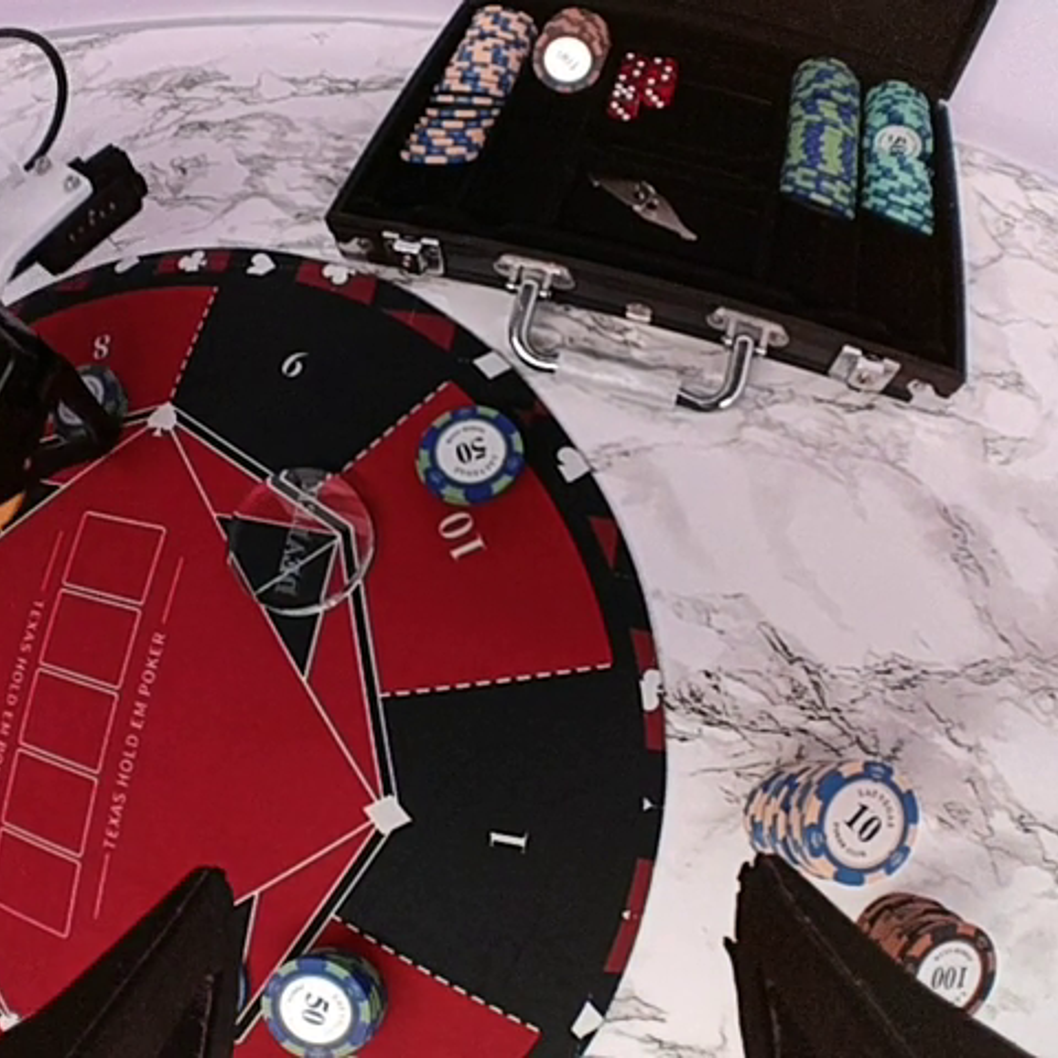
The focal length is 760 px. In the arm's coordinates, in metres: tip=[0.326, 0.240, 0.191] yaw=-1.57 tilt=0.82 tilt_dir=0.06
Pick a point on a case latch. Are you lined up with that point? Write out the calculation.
Case latch: at (867, 373)
Where the gripper would land if lowered vertically: (518, 843)
Error right in the picture ≈ 0.155 m
Error up in the picture ≈ 0.177 m
Picture right, in the arm's axes = (cos(yaw), sin(yaw)) = (cos(-1.57), sin(-1.57)) = (0.001, -1.000)
Picture up, in the arm's axes = (-sin(yaw), cos(yaw)) = (1.000, 0.001)
Move = error right · picture right + error up · picture up = 0.155 · (0.001, -1.000) + 0.177 · (1.000, 0.001) = (0.177, -0.155) m
Goal = tip + move = (0.326, 0.240) + (0.177, -0.155) = (0.503, 0.085) m
Length of the move = √(0.177² + (-0.155)²) = 0.235 m
Lined up (within 0.02 m)? 0.235 ≥ 0.02, so no
